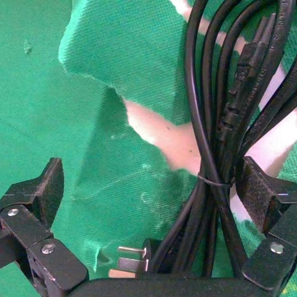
What's the depth to the spot at <283, 83>? (Unit: centimetres) -> 13 centimetres
The spot at <74, 171> is how far from the spot at <211, 220>? (Unit: centimetres) -> 11 centimetres
The spot at <1, 47> and the spot at <80, 78>: distance? (Unit: centimetres) -> 8 centimetres
What's the distance from my viewpoint to the spot at <74, 171>? (Unit: centimetres) -> 21 centimetres
The spot at <80, 78> — depth? (Unit: centimetres) -> 19 centimetres
Which is more close to camera, the spot at <249, 57> or the spot at <211, 220>? -> The spot at <249, 57>
